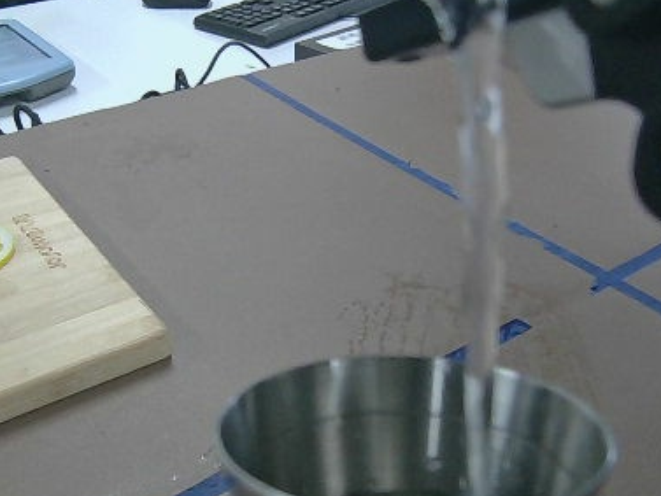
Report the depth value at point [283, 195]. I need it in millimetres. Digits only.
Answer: 607
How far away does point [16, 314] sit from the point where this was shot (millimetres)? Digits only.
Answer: 433
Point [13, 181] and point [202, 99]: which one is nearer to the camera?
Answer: point [13, 181]
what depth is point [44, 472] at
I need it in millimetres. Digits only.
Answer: 355
